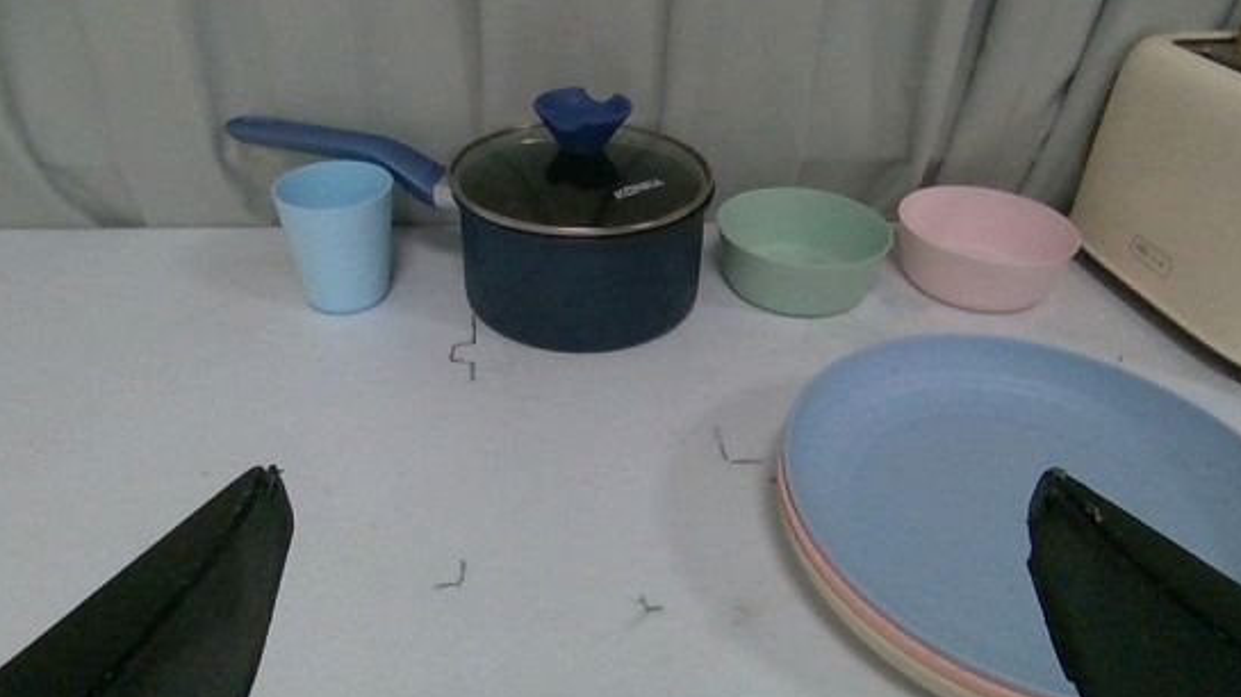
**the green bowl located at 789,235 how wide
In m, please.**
0.110 m.

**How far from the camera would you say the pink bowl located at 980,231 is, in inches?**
26.5 in.

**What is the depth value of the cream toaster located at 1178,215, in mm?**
577 mm.

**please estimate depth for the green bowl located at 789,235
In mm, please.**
671 mm.

